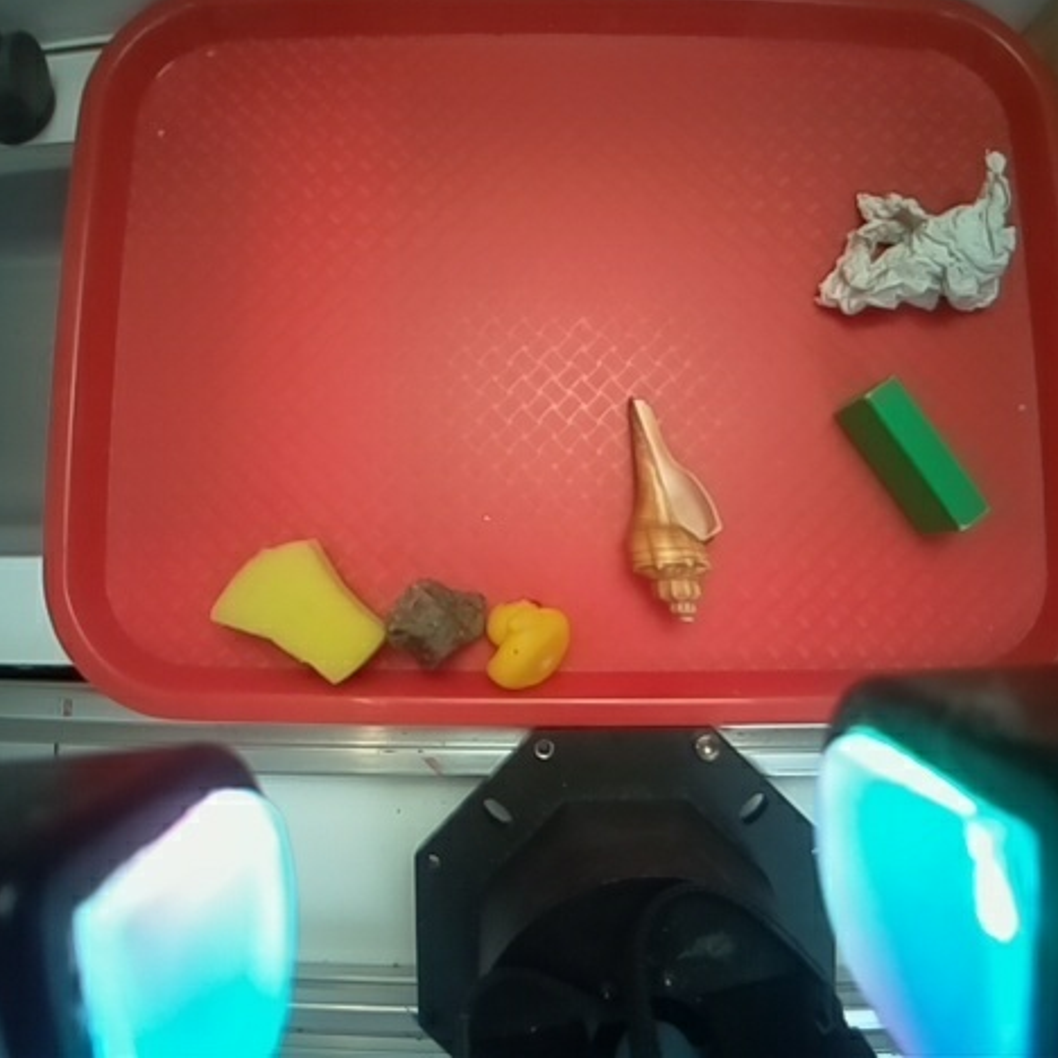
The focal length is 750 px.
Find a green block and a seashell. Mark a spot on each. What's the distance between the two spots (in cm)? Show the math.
Green block: pixel (914, 453), depth ≈ 26.0 cm
Seashell: pixel (665, 516), depth ≈ 26.4 cm
Difference across the image ≈ 9.1 cm
Depth difference = 26.4 - 26.0 = 0.4 cm
Straight-line distance = √(difference across the image² + depth difference²) = √(9.1² + 0.4²) = 9.1 cm
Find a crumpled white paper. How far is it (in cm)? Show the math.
Pixel: (923, 247)
Edges: (848, 236), (1016, 230)
Size in pixels = √((1016 - 848)² + (236 - 230)²) = 168 px
Physical size ≈ 5.9 cm
Depth = focal length × physical size / size in pixels = 750 × 5.9 / 168 = 26.3 cm
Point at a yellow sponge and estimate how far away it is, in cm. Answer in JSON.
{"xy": [297, 611], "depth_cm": 26.6}
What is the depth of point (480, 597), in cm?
28.0
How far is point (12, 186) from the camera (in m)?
0.297
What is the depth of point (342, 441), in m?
0.288
